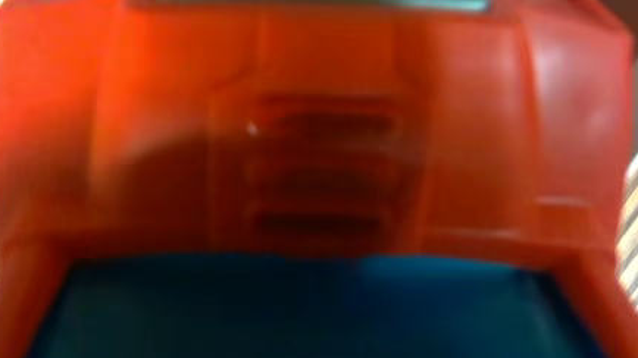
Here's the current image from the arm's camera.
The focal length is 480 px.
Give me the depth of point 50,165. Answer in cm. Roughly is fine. 6 centimeters.
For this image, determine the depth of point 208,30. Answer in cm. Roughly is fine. 5 centimeters.
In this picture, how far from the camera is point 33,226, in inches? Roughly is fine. 2 inches.
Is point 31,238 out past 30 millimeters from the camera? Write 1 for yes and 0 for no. 1
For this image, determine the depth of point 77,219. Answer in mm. 56 millimeters.
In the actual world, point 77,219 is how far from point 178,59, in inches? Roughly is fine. 1 inch.
